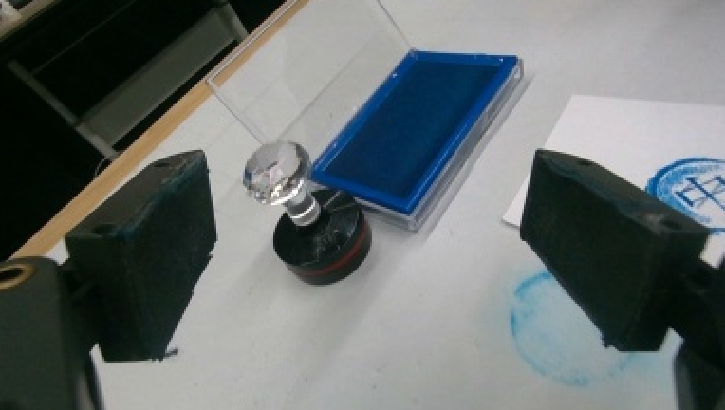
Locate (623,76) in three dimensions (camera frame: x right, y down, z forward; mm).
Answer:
(152, -75, 244)

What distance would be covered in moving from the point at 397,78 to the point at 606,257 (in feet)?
0.798

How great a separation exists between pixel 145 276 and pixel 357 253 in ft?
0.507

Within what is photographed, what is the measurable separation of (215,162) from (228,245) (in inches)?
4.04

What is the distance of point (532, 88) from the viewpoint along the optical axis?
265 millimetres

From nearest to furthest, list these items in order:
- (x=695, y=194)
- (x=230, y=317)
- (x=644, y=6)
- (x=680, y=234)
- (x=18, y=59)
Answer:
1. (x=680, y=234)
2. (x=695, y=194)
3. (x=230, y=317)
4. (x=644, y=6)
5. (x=18, y=59)

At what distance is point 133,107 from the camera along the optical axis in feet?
5.099

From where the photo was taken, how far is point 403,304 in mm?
202

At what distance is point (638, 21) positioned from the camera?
268 mm

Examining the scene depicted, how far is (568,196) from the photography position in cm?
8.9

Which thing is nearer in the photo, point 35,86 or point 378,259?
point 378,259

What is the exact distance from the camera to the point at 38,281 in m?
0.061

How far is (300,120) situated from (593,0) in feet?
0.765

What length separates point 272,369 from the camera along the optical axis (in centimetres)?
20.5

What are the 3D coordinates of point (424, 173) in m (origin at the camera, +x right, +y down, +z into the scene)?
(0.034, -0.018, 0.232)

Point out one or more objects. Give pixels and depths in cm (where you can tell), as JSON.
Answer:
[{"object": "smeared blue ink ring", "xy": [560, 336]}, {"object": "clear faceted knob", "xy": [278, 173]}, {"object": "white paper sheet", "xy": [638, 130], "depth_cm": 21.8}]

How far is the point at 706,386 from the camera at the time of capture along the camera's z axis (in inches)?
2.47

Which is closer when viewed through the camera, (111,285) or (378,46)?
(111,285)
